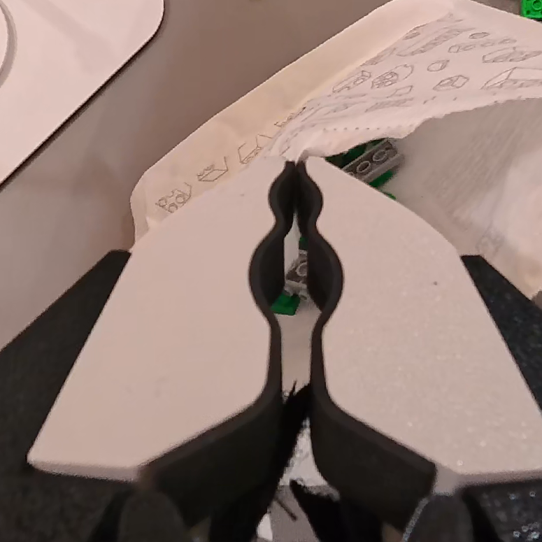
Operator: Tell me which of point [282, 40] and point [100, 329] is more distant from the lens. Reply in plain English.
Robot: Looks like point [282, 40].
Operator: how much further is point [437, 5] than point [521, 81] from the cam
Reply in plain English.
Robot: 14.3 cm.
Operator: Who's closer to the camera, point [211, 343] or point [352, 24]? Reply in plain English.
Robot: Point [211, 343].
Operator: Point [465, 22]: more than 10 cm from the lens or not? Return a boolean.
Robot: true
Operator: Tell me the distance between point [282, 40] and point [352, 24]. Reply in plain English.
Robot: ~4.0 cm
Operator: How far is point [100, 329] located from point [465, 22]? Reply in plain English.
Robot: I'd say 16.2 cm.
